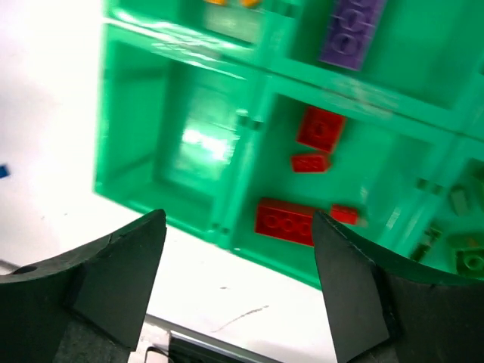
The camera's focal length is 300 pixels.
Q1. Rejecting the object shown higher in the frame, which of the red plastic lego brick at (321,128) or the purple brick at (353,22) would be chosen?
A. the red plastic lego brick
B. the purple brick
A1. A. the red plastic lego brick

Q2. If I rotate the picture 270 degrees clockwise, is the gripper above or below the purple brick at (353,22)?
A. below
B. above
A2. A. below

